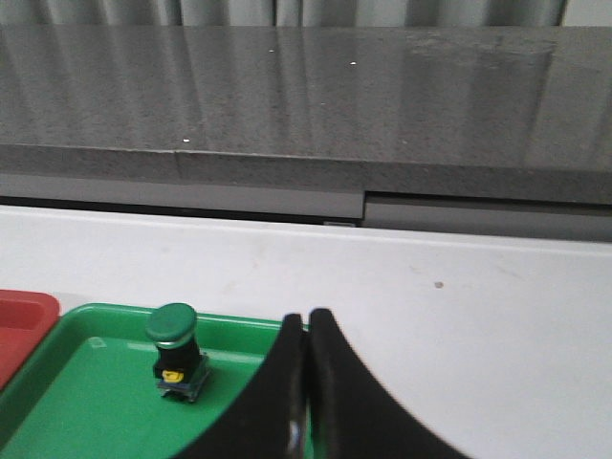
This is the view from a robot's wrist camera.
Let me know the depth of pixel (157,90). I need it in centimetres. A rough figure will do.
Estimated at 71 cm.
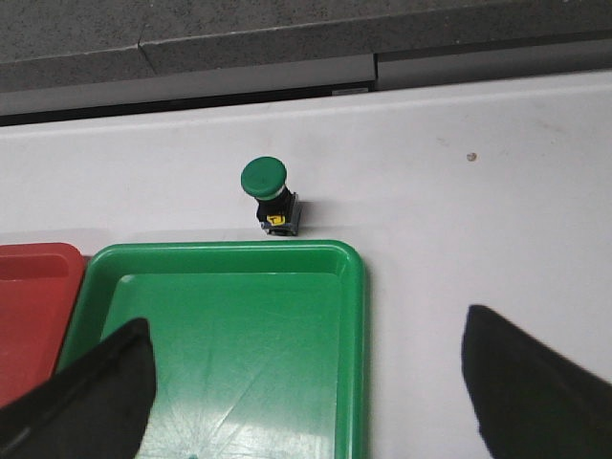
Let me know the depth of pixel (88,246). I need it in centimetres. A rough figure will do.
Estimated at 47 cm.
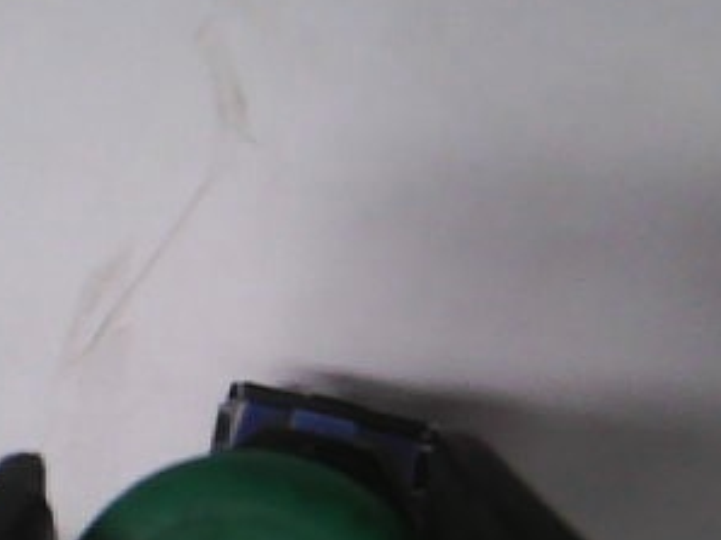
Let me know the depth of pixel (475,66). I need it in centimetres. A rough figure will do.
Estimated at 19 cm.
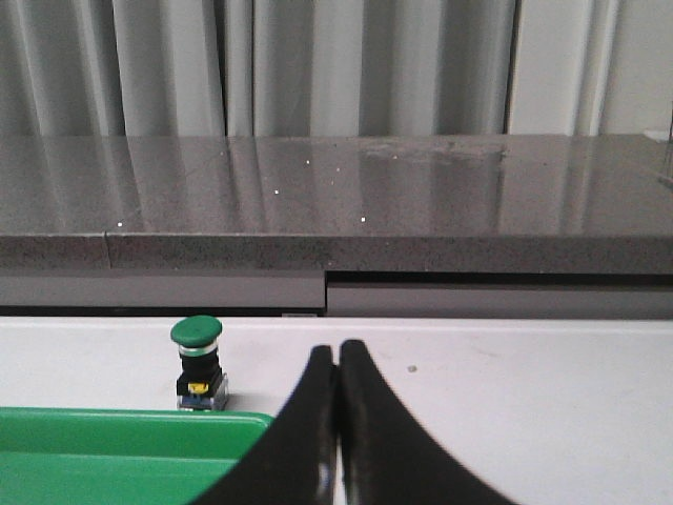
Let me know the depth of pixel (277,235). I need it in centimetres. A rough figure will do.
Estimated at 53 cm.
